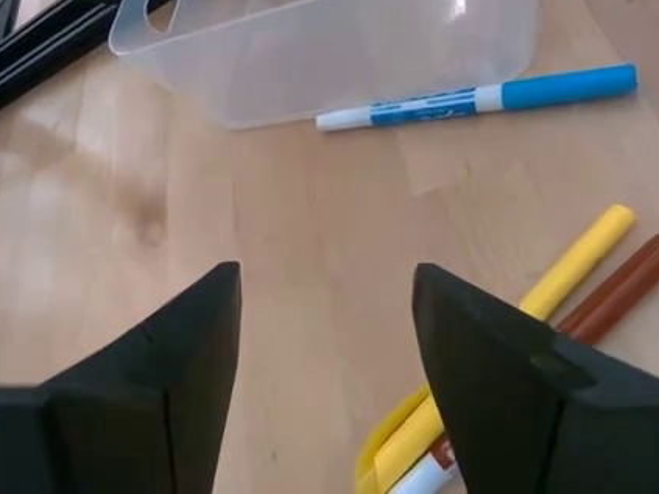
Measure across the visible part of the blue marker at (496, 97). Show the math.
True span ≈ 13.6 cm
Endpoints: (316, 124), (635, 77)
Apparent span = √((635 - 316)² + (124 - 77)²) = 322 px
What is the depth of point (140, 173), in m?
0.33
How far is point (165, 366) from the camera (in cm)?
6.3
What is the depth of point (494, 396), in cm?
7.3
